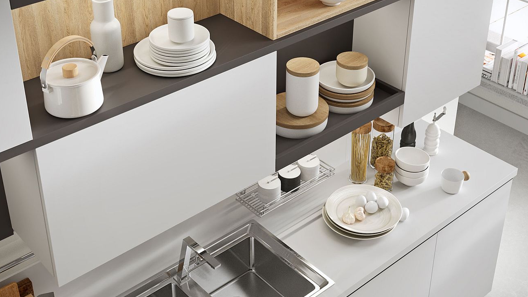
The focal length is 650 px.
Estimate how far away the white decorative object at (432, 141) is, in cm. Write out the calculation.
Endpoints: (434, 122), (430, 155)
True size ≈ 14.7 cm
Apparent size = √((434 − 430)² + (155 − 122)²) = 33 px
Distance from the camera = focal length × true size / apparent size = 650 × 14.7 / 33 = 289.5 cm
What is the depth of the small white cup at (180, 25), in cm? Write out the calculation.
Endpoints: (180, 7), (180, 43)
True size ≈ 9.3 cm
Apparent size = 43 − 7 = 36 px
Distance from the camera = focal length × true size / apparent size = 650 × 9.3 / 36 = 167.9 cm
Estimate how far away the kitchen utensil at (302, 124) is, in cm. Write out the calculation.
Endpoints: (276, 115), (328, 115)
True size ≈ 17.6 cm
Apparent size = 328 − 276 = 52 px
Distance from the camera = focal length × true size / apparent size = 650 × 17.6 / 52 = 220.0 cm
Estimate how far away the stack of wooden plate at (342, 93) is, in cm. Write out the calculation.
Endpoints: (319, 87), (374, 87)
True size ≈ 19.5 cm
Apparent size = 374 − 319 = 55 px
Distance from the camera = focal length × true size / apparent size = 650 × 19.5 / 55 = 230.5 cm
